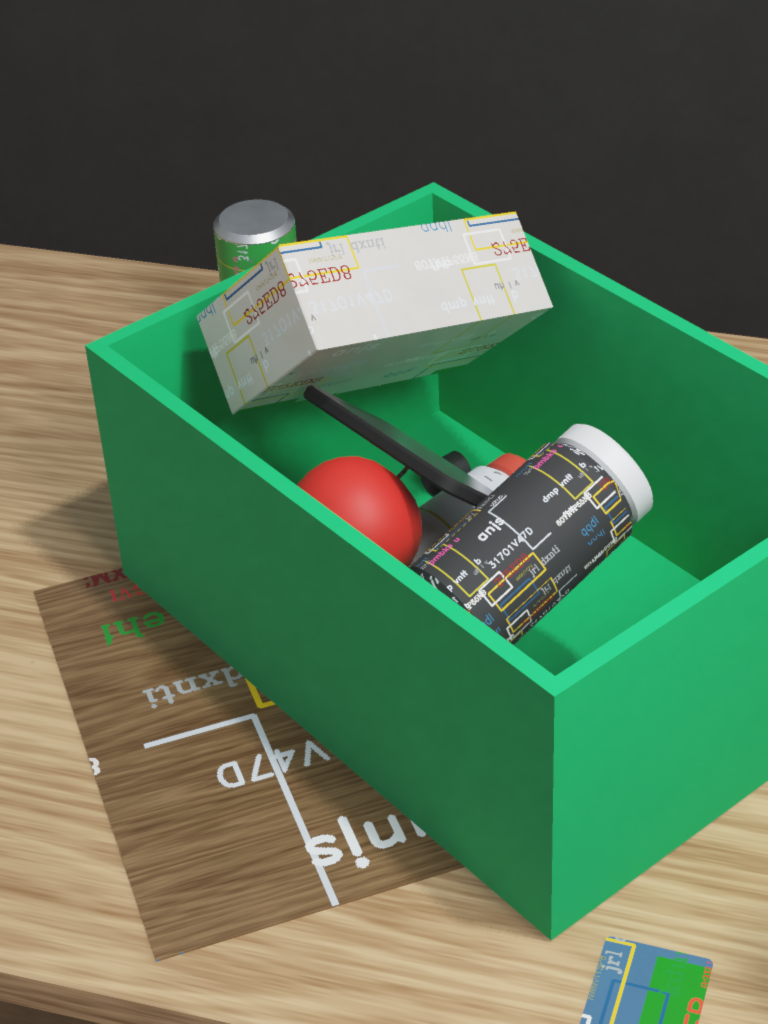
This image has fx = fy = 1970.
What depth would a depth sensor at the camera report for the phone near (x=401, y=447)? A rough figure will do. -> 1036 mm
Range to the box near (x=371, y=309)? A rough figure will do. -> 1067 mm
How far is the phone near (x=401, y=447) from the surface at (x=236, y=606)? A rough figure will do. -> 143 mm
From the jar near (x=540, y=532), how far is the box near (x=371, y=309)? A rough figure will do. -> 172 mm
